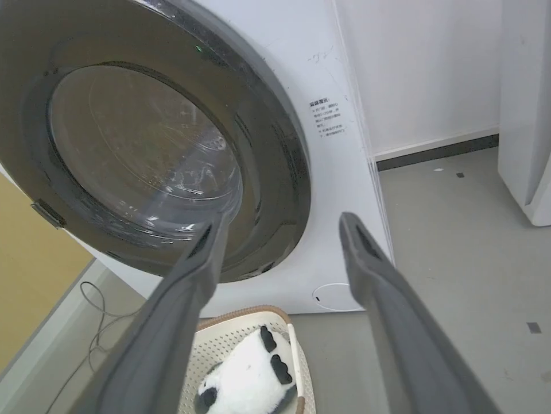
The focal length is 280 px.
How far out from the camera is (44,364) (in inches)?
37.09

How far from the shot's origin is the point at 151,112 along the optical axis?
40.4cm

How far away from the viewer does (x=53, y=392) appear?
0.833 metres

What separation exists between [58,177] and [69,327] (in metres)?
0.856

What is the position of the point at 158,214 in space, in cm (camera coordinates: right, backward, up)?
(-22.7, -55.0, -1.4)

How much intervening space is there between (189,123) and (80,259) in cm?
105.7

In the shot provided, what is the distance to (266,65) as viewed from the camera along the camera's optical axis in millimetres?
290

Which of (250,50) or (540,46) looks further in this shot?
(540,46)

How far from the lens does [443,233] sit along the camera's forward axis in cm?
69.9

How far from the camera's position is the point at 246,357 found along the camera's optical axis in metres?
0.527

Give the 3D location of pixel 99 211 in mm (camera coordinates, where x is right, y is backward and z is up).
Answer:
(-323, -515, -8)

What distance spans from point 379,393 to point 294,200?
40.5 centimetres

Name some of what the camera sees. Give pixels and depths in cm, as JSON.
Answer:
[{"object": "door", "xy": [140, 143], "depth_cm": 45.5}]

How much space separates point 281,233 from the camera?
1.362 feet

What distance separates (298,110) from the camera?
1.062 feet

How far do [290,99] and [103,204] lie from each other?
1.329 feet

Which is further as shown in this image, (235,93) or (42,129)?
(42,129)
